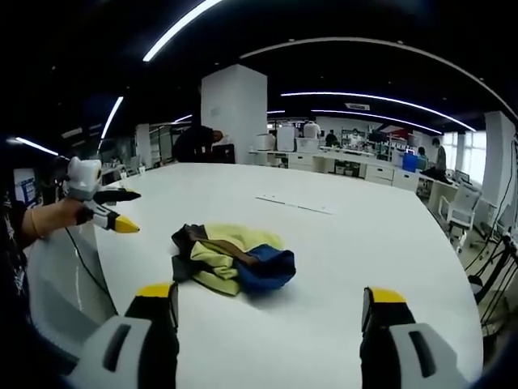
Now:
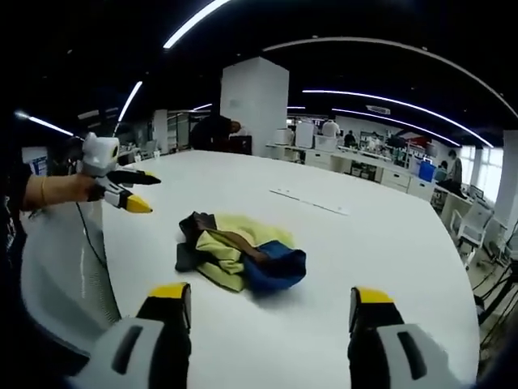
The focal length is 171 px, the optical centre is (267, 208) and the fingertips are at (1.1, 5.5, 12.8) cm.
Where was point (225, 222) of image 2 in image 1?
[215, 231]
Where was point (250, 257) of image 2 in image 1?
[242, 262]
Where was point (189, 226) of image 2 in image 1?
[182, 238]
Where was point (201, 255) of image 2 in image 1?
[196, 265]
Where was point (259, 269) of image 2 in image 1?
[251, 272]
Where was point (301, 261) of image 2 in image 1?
[289, 261]
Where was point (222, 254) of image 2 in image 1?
[215, 261]
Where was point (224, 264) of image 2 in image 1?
[218, 271]
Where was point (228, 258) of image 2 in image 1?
[221, 265]
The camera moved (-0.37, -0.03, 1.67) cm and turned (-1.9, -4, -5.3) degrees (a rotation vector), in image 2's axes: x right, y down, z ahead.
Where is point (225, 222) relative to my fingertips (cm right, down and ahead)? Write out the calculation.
Match in image 1: (215, 231)
Lens distortion: small
Without the rotation = (215, 231) rotated by (1.9, 4, 5.3) degrees = (226, 221)
Parallax in x = 226 − 225 = 1 px, too small to triangulate
Depth by eye ≈ 32.0 cm
Right of the camera ≈ -8.1 cm
Down from the camera ≈ 2.7 cm
From the fingertips = (right, down, depth) − fingertips = (-8.1, 2.7, 32.0) − (1.1, 5.5, 12.8) = (-9.2, -2.8, 19.2) cm
If I closed now, would that point be between the fingertips? no
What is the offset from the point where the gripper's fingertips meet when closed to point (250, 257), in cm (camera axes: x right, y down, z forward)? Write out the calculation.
Match in image 1: (242, 262)
Lens distortion: small
Without the rotation = (242, 262) rotated by (1.9, 4, 5.3) degrees = (250, 253)
Parallax in y = 253 − 257 = -4 px, too small to triangulate
Depth by eye ≈ 25.5 cm
Right of the camera ≈ -2.7 cm
Down from the camera ≈ 7.6 cm
From the fingertips = (right, down, depth) − fingertips = (-2.7, 7.6, 25.5) − (1.1, 5.5, 12.8) = (-3.8, 2.1, 12.7) cm
If I closed now, would that point be between the fingertips? no
